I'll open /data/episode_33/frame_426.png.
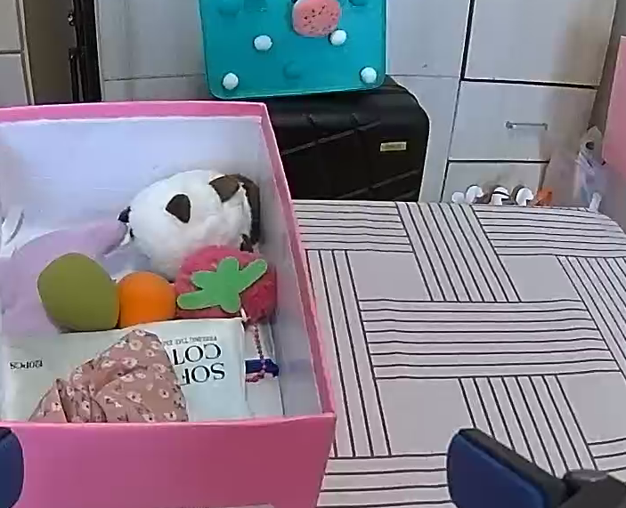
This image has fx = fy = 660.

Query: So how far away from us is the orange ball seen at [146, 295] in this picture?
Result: 36.7 cm
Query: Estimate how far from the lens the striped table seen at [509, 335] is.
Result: 44.5 cm
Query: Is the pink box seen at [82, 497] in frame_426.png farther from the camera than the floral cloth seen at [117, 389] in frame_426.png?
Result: no
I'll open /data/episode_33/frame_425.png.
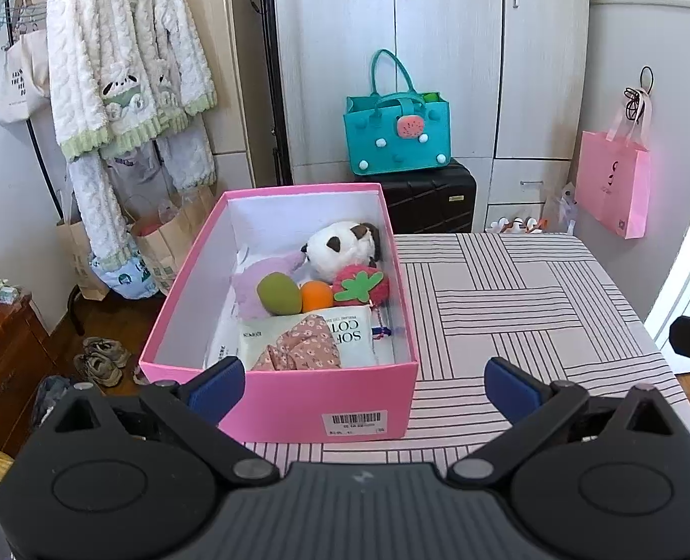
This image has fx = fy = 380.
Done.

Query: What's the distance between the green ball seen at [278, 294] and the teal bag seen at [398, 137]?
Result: 75.2 cm
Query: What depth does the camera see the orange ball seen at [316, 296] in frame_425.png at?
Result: 38.7 cm
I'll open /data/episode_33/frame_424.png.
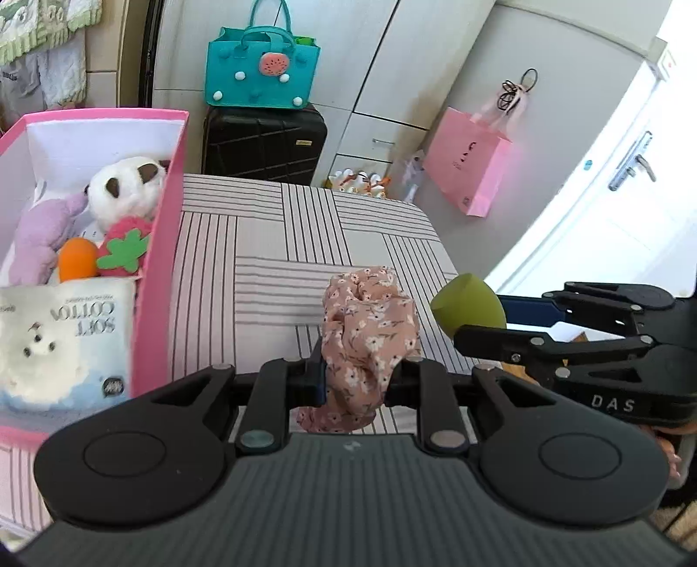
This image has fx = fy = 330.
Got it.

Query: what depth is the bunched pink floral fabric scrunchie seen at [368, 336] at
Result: 11.7 cm
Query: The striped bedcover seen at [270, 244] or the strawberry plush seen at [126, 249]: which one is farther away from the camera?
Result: the striped bedcover
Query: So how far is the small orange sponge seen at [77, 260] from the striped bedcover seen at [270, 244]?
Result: 19.7 cm
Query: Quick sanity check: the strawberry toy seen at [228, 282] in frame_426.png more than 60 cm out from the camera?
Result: no
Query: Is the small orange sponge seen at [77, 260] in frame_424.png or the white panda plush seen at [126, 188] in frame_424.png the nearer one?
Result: the small orange sponge
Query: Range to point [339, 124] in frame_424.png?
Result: 110.0 cm
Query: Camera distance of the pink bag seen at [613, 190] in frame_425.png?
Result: 86.6 cm
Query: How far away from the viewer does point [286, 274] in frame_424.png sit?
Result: 31.6 cm
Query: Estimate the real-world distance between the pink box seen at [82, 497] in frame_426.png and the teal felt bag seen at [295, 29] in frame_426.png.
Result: 87.3 cm
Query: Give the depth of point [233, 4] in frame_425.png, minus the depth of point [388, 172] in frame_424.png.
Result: -36.0 cm
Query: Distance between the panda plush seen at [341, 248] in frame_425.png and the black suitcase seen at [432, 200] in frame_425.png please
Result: 68.9 cm
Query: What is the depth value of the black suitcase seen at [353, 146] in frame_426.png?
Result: 107.1 cm
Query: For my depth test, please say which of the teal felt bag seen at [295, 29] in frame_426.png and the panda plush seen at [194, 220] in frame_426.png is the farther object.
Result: the teal felt bag
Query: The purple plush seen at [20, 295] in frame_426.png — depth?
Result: 38.0 cm
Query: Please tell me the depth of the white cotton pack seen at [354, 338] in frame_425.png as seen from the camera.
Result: 35.2 cm
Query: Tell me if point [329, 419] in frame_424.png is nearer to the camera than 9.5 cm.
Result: no
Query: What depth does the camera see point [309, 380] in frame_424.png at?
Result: 10.4 cm
